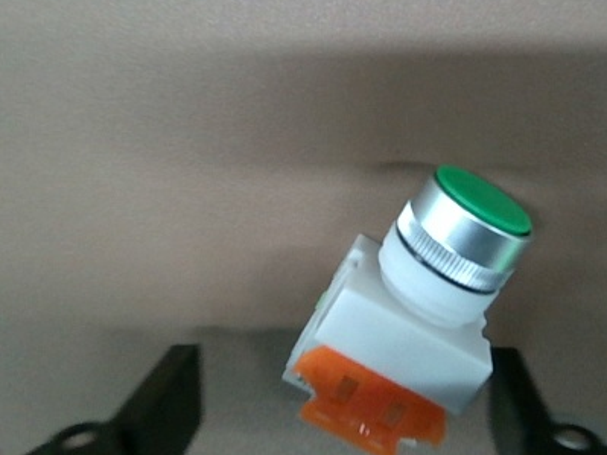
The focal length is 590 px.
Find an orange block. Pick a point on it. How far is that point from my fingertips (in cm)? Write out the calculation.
Where the fingertips would meet: pixel (345, 368), depth: about 16.4 cm
Orange block: pixel (358, 405), depth: about 12.9 cm
Forward = object depth - fingertip depth = 12.9 - 16.4 = -3.5 cm
Right of the fingertips: about 0.5 cm
Down from the fingertips: about -0.5 cm
Total distance = sqrt(forward^2 + right^2 + down^2) = sqrt((-3.5)^2 + 0.5^2 + (-0.5)^2) = 3.6 cm
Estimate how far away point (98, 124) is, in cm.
14.3
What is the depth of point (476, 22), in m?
0.131
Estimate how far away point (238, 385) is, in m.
0.160
